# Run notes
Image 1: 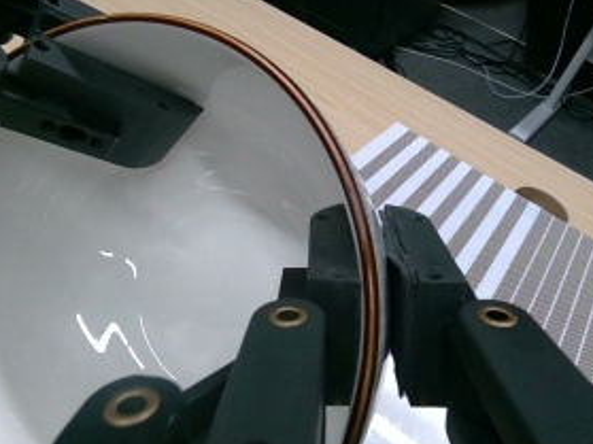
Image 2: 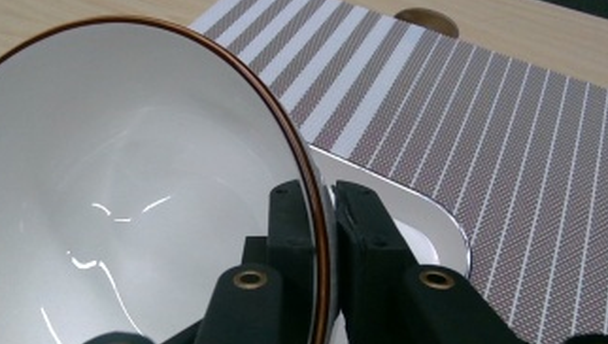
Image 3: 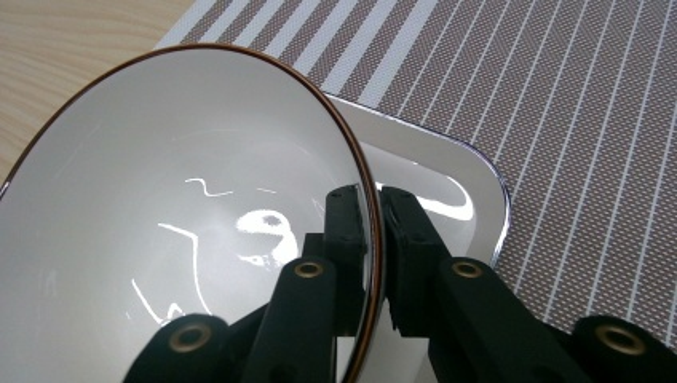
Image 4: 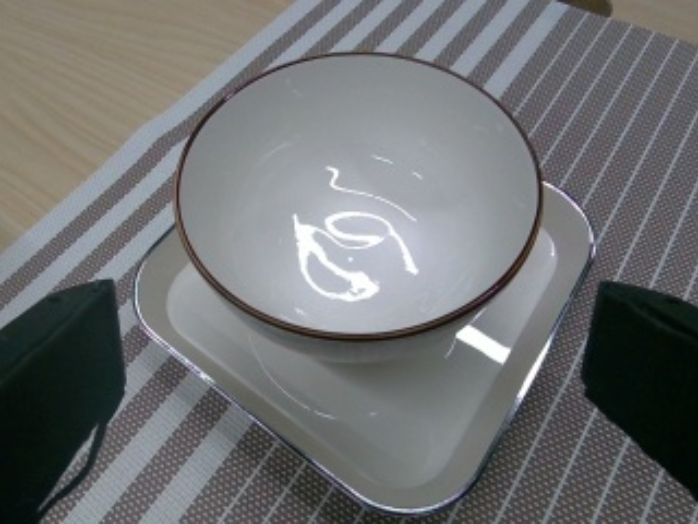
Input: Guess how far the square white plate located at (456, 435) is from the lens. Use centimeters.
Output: 17.5 centimeters.
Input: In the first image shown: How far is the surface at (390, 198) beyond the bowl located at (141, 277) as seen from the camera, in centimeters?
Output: 22.4 centimeters.
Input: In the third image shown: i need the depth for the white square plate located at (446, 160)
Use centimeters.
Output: 15.2 centimeters.
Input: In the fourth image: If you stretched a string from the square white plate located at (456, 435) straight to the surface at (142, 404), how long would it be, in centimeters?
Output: 12.1 centimeters.
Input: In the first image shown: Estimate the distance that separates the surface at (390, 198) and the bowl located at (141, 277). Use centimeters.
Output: 25.5 centimeters.
